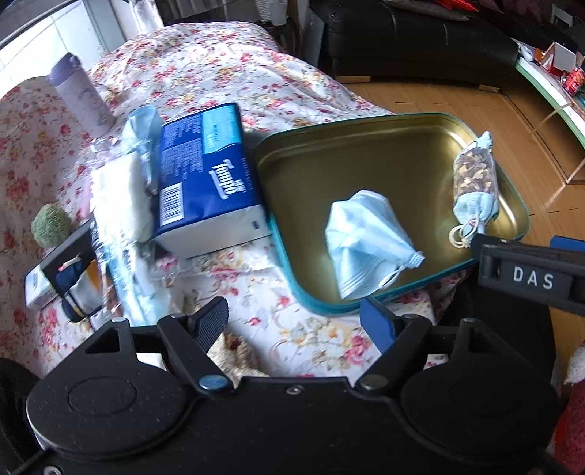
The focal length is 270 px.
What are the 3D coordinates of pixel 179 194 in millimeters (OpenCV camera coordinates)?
(-102, -39, 227)

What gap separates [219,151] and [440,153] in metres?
0.286

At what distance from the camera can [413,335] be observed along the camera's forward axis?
83mm

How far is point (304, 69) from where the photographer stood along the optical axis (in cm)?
43.5

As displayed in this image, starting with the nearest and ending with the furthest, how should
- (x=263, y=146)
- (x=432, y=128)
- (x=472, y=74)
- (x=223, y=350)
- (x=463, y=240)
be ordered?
(x=223, y=350)
(x=463, y=240)
(x=263, y=146)
(x=432, y=128)
(x=472, y=74)

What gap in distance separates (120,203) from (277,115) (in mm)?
246

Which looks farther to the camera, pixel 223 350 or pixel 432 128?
pixel 432 128

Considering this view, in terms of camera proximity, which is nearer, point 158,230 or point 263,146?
point 158,230

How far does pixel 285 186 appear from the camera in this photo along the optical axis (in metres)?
0.300

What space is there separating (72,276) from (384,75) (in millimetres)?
1338

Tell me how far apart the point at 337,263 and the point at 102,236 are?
21.0 centimetres

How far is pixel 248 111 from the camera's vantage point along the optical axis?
360 mm

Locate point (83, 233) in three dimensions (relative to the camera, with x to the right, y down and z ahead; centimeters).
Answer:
(-21.8, -0.5, 22.1)

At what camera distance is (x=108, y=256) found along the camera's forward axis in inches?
7.62

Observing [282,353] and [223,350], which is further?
[282,353]

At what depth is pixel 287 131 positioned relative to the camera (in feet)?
0.977

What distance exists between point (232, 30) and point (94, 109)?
0.432 m

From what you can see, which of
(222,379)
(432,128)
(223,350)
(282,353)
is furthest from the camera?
(432,128)

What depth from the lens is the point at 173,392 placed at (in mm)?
52

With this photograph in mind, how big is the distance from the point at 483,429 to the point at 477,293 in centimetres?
26.5

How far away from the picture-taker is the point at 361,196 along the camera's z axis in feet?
0.767

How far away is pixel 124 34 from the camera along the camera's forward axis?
89.5 centimetres

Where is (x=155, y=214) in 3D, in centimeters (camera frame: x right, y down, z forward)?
(-12.3, -2.1, 22.1)
